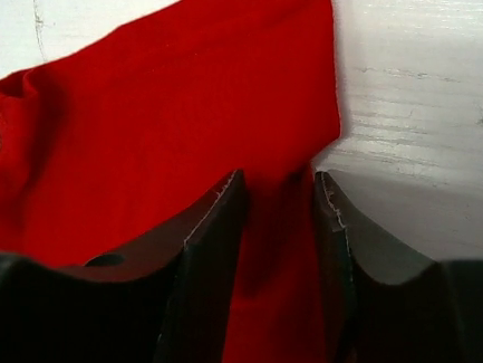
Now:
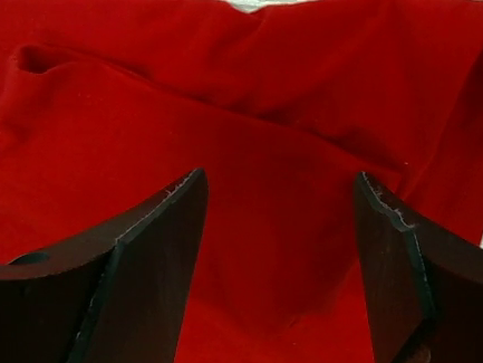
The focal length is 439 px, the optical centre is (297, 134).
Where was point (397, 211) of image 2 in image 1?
on the gripper
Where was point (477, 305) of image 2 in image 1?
on the gripper
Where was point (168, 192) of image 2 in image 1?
on the gripper
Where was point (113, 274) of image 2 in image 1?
on the gripper
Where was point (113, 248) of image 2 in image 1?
on the gripper
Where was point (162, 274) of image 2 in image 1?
on the gripper
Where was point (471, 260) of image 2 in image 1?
on the gripper
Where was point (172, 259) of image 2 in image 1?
on the gripper
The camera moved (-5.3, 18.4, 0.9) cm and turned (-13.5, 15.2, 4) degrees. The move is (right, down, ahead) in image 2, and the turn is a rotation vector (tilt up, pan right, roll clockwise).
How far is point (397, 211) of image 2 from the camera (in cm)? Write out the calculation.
Same point in image 1: it moves with the camera, so can't triangulate
Depth by eye ≈ 10.7 cm
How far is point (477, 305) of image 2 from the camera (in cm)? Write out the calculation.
Same point in image 1: it moves with the camera, so can't triangulate
Depth by eye ≈ 5.3 cm
